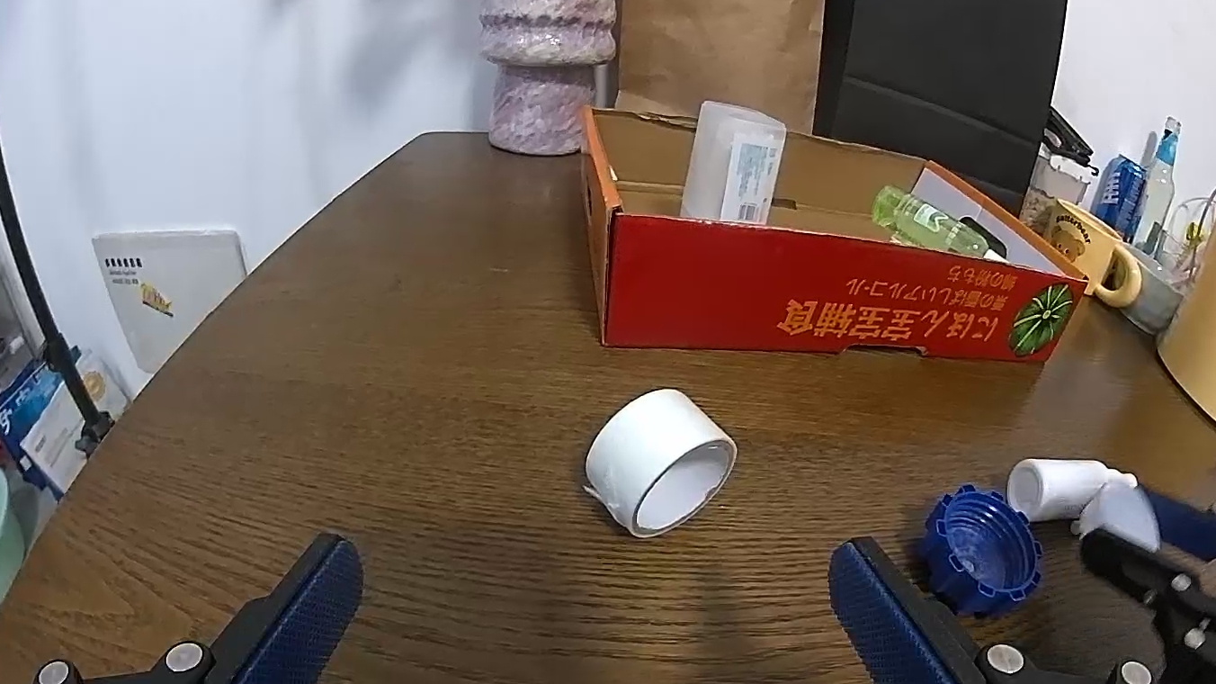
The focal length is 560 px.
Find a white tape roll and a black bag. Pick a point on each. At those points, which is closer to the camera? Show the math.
White tape roll: at (658, 459), depth ≈ 15.7 cm
Black bag: at (944, 49), depth ≈ 38.1 cm
Comparison: 15.7 < 38.1
Closer: white tape roll
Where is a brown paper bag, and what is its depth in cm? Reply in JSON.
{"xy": [719, 22], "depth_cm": 44.2}
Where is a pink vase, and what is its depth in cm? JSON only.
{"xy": [549, 49], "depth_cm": 42.1}
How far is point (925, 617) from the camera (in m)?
0.072
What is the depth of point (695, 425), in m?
0.165
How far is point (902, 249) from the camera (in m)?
0.230
